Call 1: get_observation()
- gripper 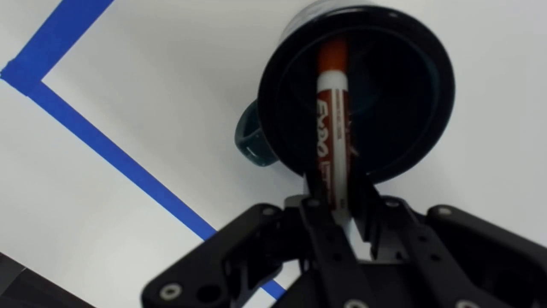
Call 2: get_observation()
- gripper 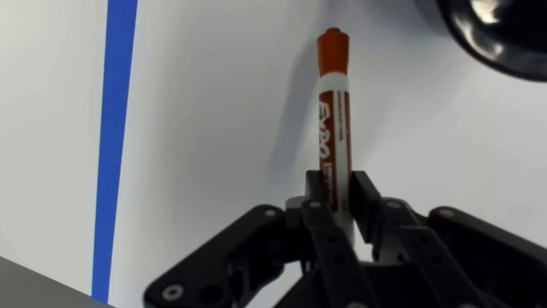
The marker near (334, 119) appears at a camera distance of 16.5 centimeters.
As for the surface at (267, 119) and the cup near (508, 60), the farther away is the surface at (267, 119).
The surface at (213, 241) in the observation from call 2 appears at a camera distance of 10.3 centimeters.
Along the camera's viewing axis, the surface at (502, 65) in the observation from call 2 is 11.9 centimeters out.
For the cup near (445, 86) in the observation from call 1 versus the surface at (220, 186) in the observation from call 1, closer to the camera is the cup near (445, 86) in the observation from call 1.
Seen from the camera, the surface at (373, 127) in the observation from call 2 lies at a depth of 22.9 centimeters.
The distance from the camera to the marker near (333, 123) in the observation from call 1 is 16.5 centimeters.
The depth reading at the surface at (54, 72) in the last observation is 26.6 centimeters.
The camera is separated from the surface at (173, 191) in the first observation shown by 32.7 centimeters.
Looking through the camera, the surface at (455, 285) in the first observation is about 7.6 centimeters away.
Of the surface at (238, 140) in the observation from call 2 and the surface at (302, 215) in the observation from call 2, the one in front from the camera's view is the surface at (302, 215) in the observation from call 2.
